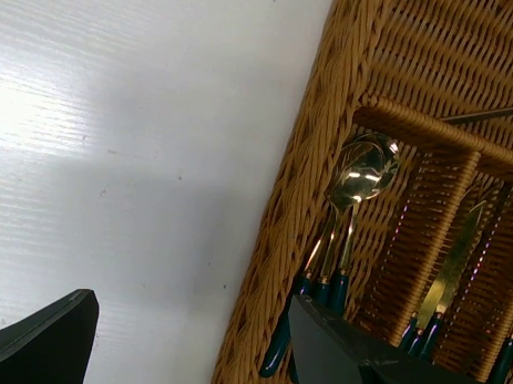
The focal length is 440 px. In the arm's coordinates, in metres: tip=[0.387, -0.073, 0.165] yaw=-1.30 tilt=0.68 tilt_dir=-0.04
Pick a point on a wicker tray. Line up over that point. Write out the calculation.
Wicker tray: pixel (410, 52)
Going straight down, the gripper lands at: (145, 225)
Offset right in the picture: about 0.179 m
Offset up in the picture: about 0.115 m
Picture right, in the arm's axes = (cos(yaw), sin(yaw)) = (cos(-1.30), sin(-1.30)) = (0.267, -0.964)
Picture up, in the arm's axes = (-sin(yaw), cos(yaw)) = (0.964, 0.267)
Move = offset right * picture right + offset up * picture up = 0.179 * (0.267, -0.964) + 0.115 * (0.964, 0.267) = (0.159, -0.142) m
Target = tip + move = (0.387, -0.073) + (0.159, -0.142) = (0.546, -0.215) m
Distance to move = sqrt(0.159^2 + (-0.142)^2) = 0.213 m
Lined up already (within 0.02 m)? 0.213 >= 0.02, so no
